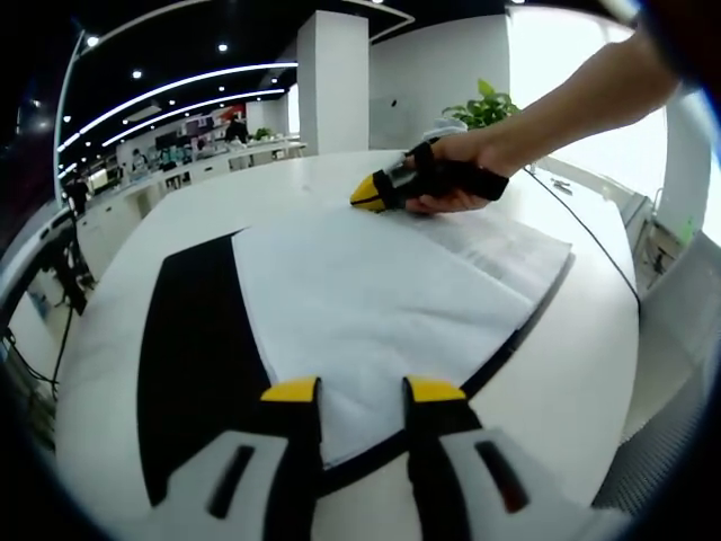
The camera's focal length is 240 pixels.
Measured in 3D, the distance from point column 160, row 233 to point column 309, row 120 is 275.5 centimetres.
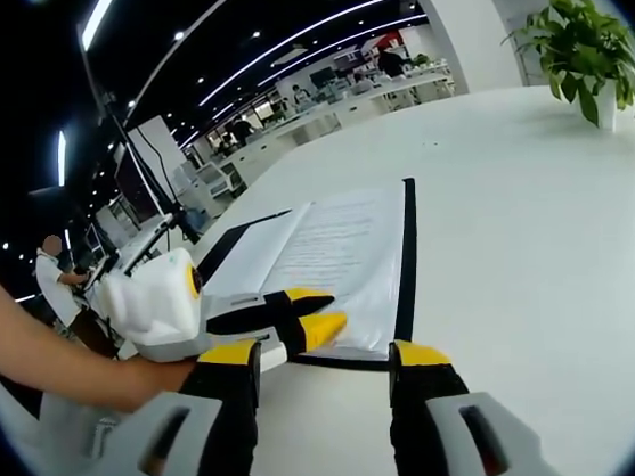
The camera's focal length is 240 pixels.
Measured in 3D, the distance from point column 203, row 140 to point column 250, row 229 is 570.4 centimetres.
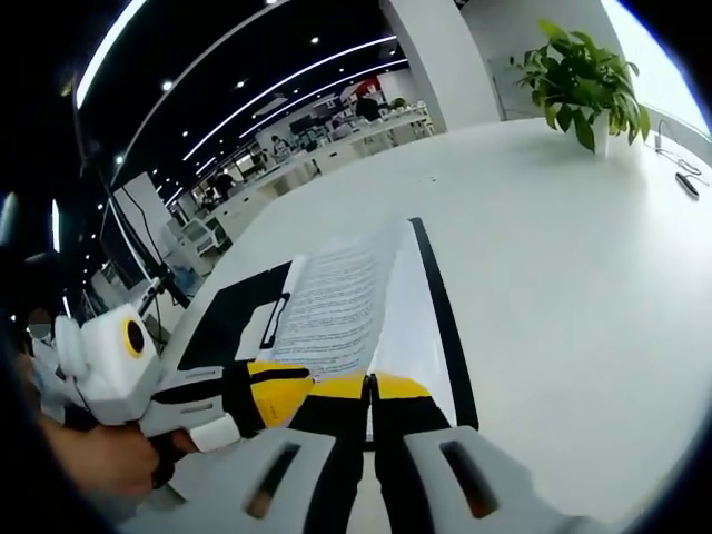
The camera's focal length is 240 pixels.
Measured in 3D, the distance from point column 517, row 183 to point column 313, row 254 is 39.2 centimetres.
